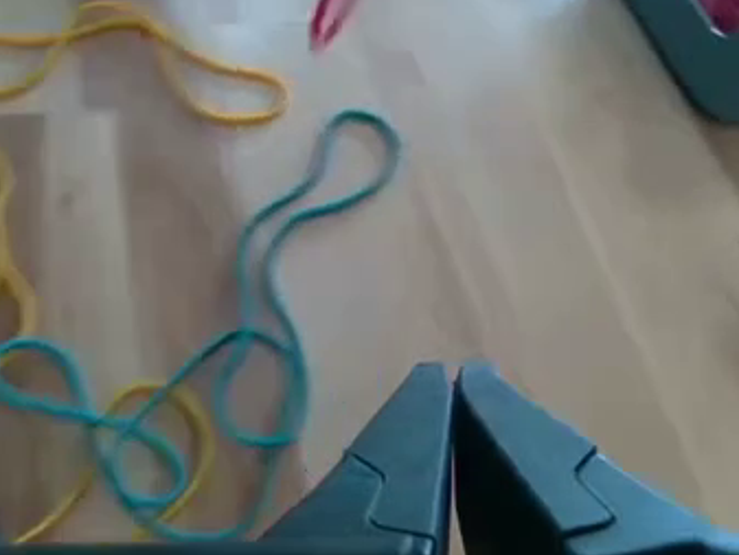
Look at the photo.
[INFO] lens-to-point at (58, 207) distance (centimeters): 25
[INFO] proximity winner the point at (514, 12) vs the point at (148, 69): point at (148, 69)
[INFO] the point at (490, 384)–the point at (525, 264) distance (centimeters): 19
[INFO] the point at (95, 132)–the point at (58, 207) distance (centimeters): 4
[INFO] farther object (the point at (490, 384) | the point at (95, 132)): point at (95, 132)
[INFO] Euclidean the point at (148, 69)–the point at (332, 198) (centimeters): 9
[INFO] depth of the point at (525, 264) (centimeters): 28
